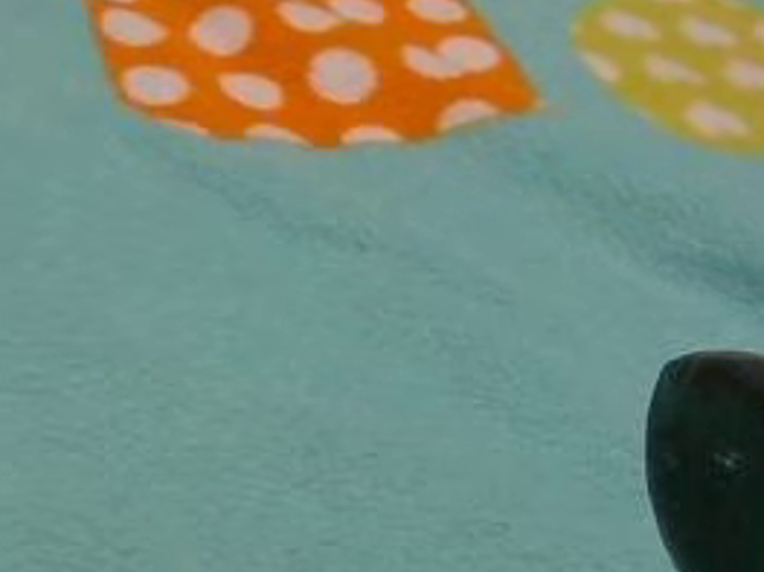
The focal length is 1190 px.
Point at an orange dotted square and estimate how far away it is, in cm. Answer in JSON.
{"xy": [239, 30], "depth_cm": 36.1}
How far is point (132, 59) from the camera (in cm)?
33.8
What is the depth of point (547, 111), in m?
0.36
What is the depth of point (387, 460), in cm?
24.4
